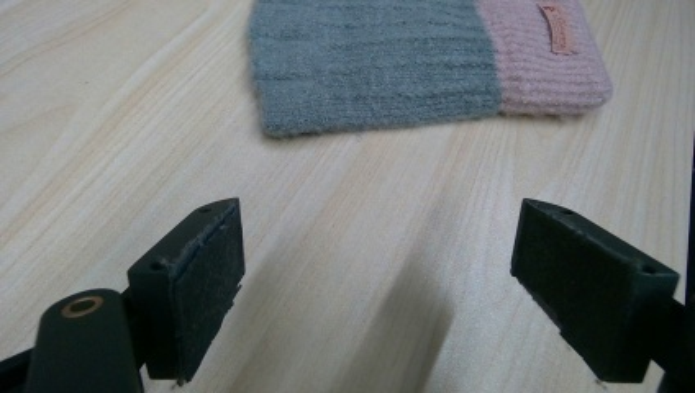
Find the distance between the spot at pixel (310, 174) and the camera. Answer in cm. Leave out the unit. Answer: 13
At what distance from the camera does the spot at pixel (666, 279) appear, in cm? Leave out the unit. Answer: 6
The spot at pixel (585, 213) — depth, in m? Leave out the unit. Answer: 0.14
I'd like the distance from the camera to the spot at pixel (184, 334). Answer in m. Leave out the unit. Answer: 0.06
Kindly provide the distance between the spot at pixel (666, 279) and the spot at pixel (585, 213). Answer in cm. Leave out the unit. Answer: 9
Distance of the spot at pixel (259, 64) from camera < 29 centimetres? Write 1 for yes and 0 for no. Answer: 1
